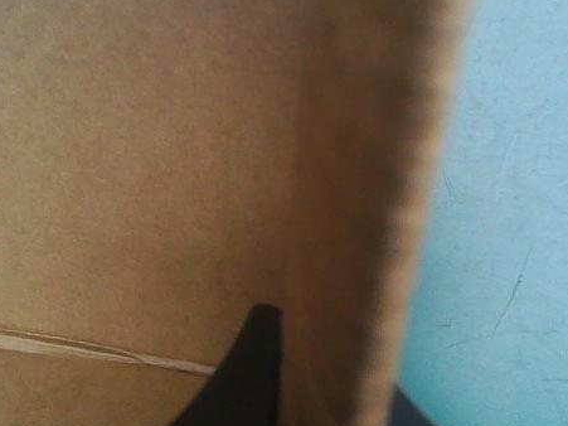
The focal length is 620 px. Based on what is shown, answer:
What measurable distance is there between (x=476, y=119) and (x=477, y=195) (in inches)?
1.37

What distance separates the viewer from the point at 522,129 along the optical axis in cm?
27.7

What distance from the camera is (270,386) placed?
9.0 cm

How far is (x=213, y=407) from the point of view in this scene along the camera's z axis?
0.09 m

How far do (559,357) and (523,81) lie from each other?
0.12 meters

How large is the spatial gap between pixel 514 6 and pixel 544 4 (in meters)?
0.01

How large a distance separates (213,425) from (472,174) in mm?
224

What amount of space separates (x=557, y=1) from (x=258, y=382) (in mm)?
252

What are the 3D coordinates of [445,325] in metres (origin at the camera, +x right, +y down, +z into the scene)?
(0.072, 0.050, 0.281)

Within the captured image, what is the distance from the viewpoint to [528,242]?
0.28 m

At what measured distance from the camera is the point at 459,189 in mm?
280

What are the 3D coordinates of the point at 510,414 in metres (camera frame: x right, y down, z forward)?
(0.100, 0.088, 0.279)

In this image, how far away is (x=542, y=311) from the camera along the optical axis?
27.6 centimetres

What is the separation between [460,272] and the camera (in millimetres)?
280

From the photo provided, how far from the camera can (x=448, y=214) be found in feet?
0.92

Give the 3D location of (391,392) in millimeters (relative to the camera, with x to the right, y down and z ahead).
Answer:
(16, 26, 92)

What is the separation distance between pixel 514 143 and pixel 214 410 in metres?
0.23

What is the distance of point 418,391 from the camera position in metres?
0.28
